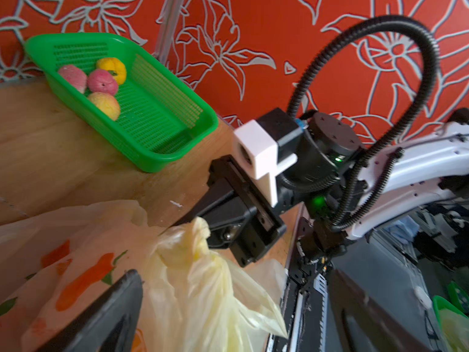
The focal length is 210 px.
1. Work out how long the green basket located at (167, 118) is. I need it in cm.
Measured along its longest side, the green basket located at (167, 118) is about 37.2 cm.
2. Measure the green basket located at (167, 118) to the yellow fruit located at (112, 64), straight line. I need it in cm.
The distance of the green basket located at (167, 118) from the yellow fruit located at (112, 64) is about 18.3 cm.
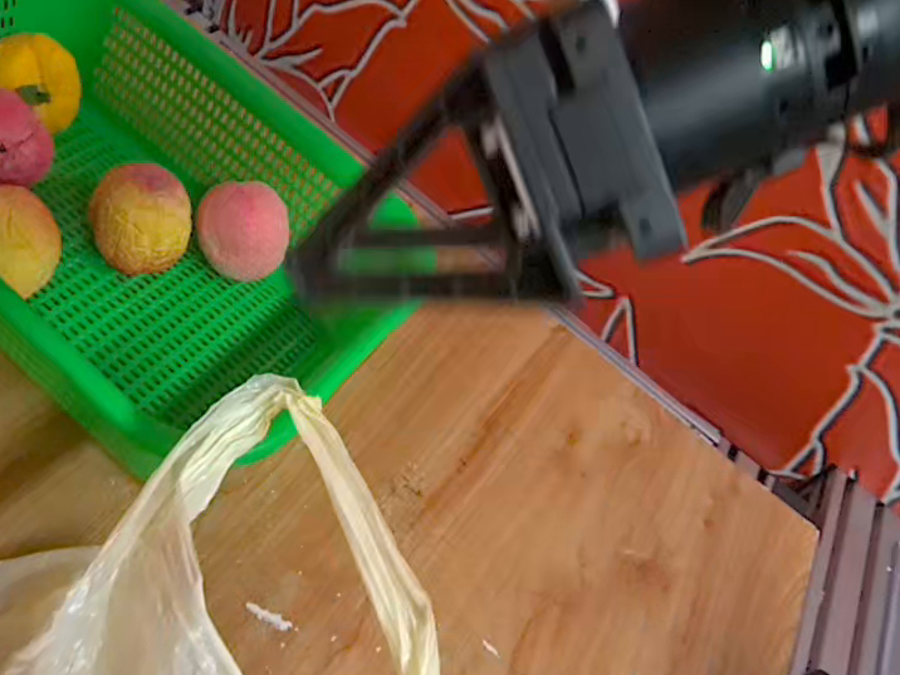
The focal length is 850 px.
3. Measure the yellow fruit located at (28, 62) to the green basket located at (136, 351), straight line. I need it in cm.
The distance of the yellow fruit located at (28, 62) from the green basket located at (136, 351) is about 21.0 cm.
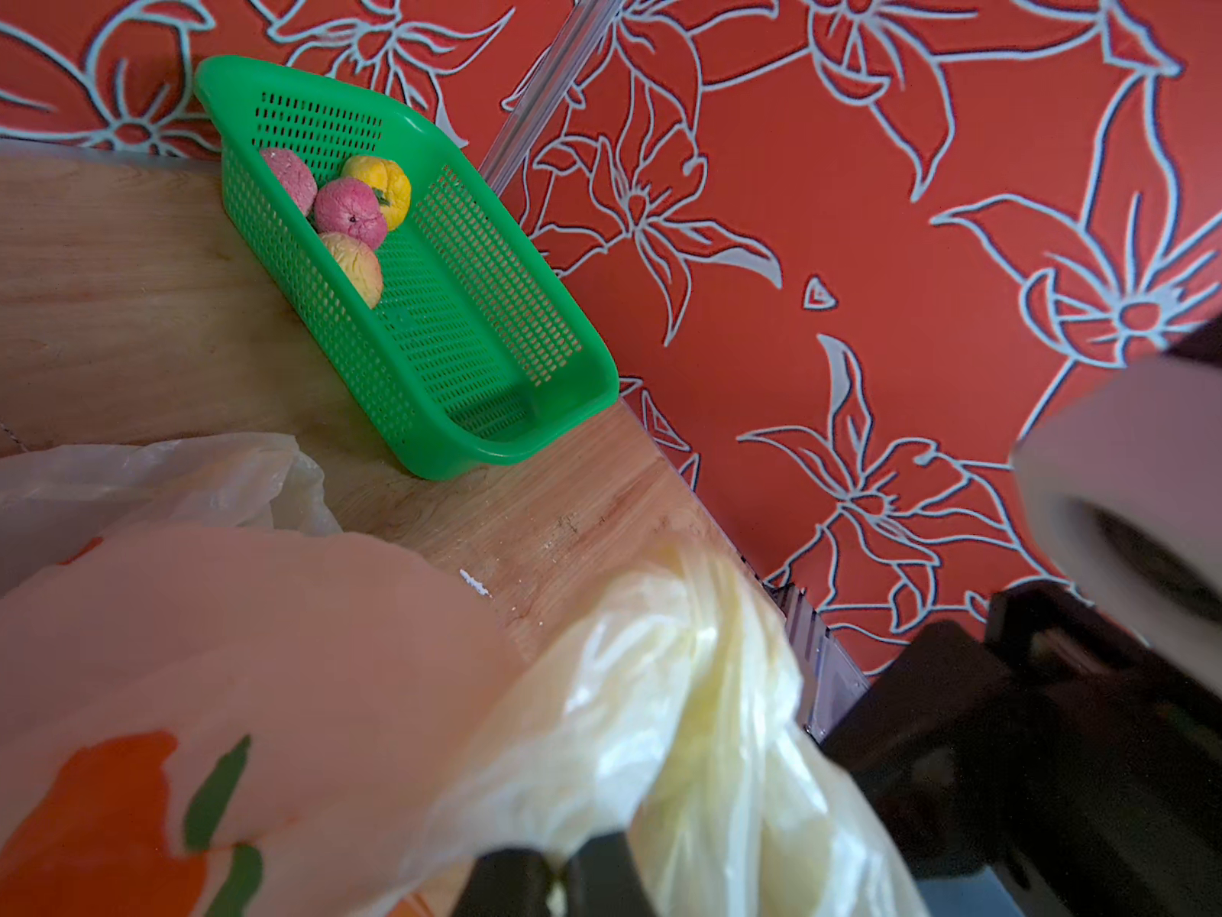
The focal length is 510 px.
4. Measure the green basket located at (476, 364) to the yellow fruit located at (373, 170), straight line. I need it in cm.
The distance of the green basket located at (476, 364) from the yellow fruit located at (373, 170) is about 20.4 cm.
